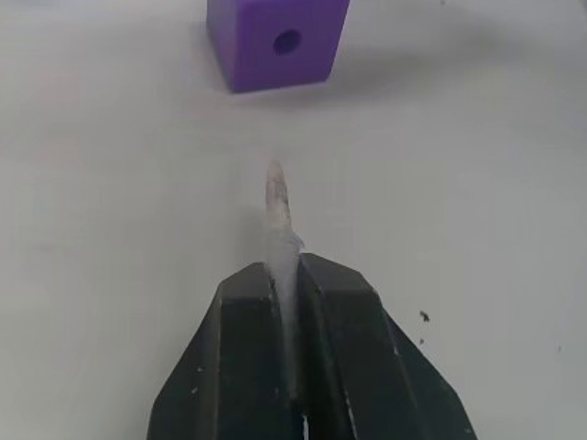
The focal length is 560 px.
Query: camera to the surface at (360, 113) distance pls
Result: 154mm
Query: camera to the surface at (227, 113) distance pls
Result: 146mm
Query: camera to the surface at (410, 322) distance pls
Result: 118mm
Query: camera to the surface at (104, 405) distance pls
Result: 98mm
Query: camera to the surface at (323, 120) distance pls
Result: 150mm
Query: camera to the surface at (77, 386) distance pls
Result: 99mm
